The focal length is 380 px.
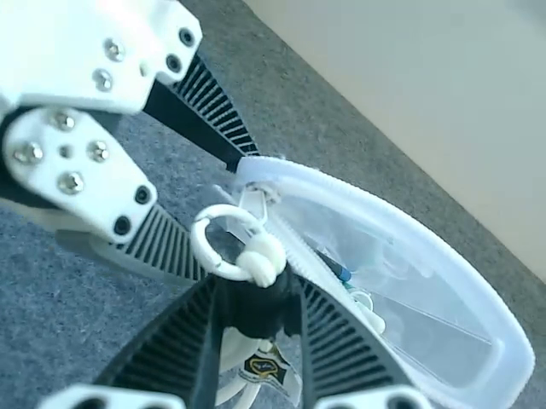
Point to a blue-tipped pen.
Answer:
(337,269)

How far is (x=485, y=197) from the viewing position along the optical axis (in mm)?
507

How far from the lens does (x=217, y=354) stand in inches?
3.88

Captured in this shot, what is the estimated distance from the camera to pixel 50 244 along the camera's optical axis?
0.25m

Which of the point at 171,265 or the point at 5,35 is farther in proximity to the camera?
the point at 171,265

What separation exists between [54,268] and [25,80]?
0.643 ft

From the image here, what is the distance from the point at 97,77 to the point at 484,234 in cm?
51.4

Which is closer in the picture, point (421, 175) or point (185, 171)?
point (185, 171)

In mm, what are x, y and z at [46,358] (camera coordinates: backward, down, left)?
(-216, 86, 133)

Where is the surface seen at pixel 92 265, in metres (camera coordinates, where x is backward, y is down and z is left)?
(-0.255, 0.040, 0.126)

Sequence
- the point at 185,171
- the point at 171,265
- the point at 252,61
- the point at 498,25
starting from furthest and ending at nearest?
the point at 252,61 → the point at 498,25 → the point at 185,171 → the point at 171,265

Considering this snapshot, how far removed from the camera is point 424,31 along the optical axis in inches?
17.56

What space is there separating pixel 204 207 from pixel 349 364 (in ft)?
0.84

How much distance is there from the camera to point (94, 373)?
0.729 ft

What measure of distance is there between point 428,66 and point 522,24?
0.10 metres

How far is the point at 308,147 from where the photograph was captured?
435mm

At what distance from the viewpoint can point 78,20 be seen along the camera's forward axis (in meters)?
0.09

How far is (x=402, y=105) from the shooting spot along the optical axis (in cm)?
50.1
